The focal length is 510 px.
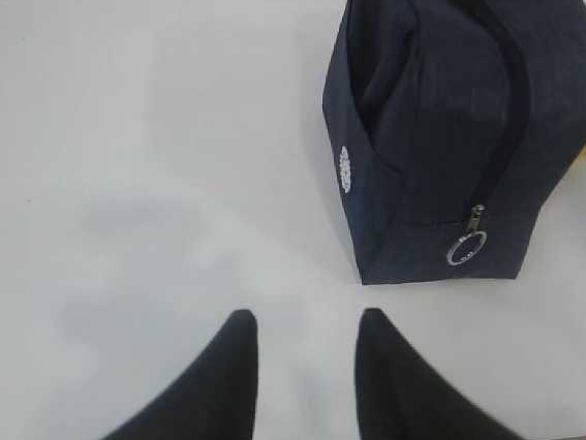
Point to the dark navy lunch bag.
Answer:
(454, 116)

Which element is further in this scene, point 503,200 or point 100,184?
point 100,184

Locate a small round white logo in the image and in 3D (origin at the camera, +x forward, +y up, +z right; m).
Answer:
(344, 169), at (0.377, 0.037, 0.038)

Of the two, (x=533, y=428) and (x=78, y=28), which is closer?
(x=533, y=428)

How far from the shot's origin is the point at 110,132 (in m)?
0.47

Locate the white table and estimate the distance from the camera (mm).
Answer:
(143,156), 457 mm

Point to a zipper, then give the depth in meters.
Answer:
(515,122), 0.270 meters

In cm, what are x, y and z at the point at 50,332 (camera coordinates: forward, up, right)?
(35.8, -7.8, -16.8)

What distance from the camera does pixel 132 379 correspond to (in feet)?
1.11

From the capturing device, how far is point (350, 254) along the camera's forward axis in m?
0.39

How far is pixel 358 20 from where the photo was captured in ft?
1.14

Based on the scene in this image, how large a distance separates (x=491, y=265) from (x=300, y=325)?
0.467ft

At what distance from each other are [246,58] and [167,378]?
34.2 centimetres

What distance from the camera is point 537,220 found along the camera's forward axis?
1.336 ft

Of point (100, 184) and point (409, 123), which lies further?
point (100, 184)

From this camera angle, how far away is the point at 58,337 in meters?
0.36

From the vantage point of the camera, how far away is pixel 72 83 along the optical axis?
518 mm

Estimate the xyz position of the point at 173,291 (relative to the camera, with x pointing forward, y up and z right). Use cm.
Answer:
(37.5, -5.3, -8.8)

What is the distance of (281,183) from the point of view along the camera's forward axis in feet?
1.43

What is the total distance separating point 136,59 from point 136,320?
0.30 meters

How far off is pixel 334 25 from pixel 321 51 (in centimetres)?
4.9
